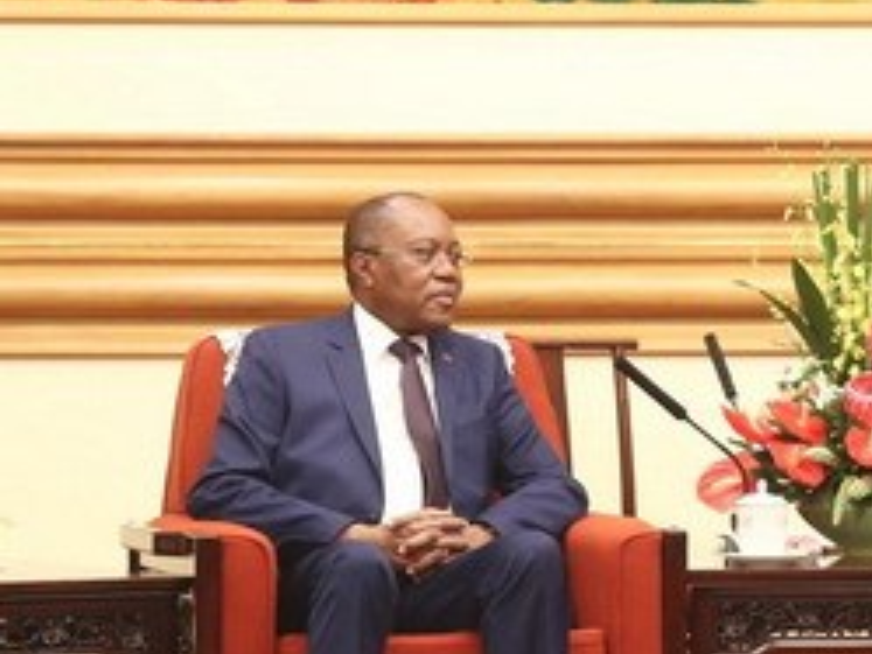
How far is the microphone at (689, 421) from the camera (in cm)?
1062.4
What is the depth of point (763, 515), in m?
10.206
